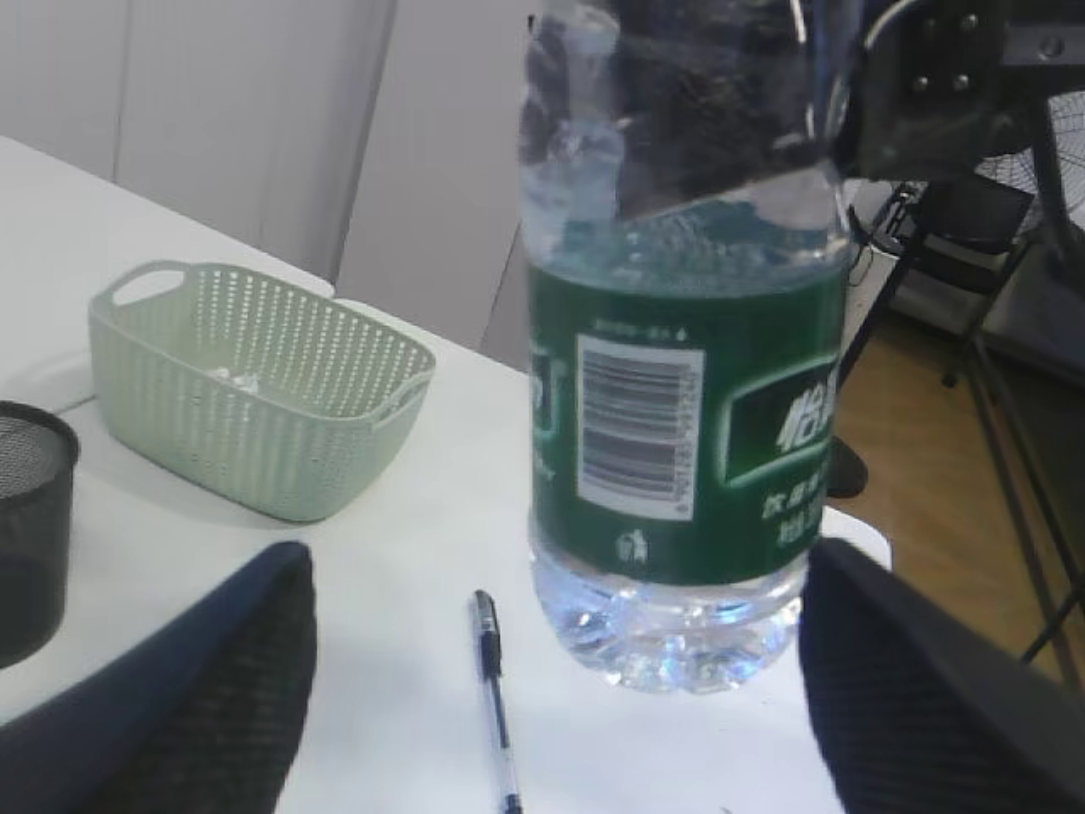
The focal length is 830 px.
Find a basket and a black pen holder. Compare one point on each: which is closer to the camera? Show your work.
Basket: at (255, 407), depth ≈ 49.4 cm
Black pen holder: at (26, 526), depth ≈ 36.8 cm
Depths: 36.8 < 49.4
Answer: black pen holder
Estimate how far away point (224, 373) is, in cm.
59.0
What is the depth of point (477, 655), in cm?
49.2
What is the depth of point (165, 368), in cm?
50.5
